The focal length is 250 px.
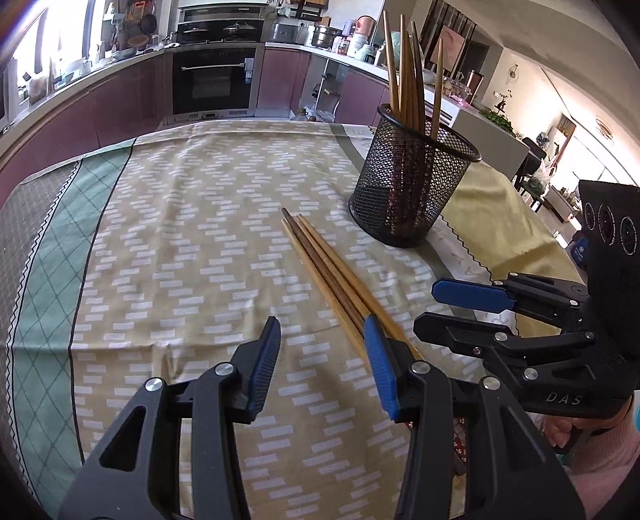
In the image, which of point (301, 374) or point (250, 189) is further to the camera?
point (250, 189)

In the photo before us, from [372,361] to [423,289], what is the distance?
0.10 m

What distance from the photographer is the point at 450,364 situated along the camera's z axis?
14.0cm

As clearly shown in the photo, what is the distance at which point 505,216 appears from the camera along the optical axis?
0.31 meters

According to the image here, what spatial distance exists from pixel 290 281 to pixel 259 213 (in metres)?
0.07

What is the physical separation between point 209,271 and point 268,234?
53 mm

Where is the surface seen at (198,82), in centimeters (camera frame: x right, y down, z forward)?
(-110.0, -156.9, 156.3)

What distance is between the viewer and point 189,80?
1505 mm

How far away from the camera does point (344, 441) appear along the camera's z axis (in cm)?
10.1

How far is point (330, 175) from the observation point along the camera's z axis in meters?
0.25

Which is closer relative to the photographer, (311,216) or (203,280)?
(203,280)

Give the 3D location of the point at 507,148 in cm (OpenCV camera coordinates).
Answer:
(75.1, -44.6, 70.9)

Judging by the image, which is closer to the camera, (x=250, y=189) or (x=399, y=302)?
(x=399, y=302)

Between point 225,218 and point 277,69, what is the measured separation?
7.641 feet

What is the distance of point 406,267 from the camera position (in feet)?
0.62

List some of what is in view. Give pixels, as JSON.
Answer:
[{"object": "black mesh cup", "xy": [412, 184]}]

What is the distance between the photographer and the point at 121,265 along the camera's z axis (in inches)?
5.13

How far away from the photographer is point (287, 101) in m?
2.06
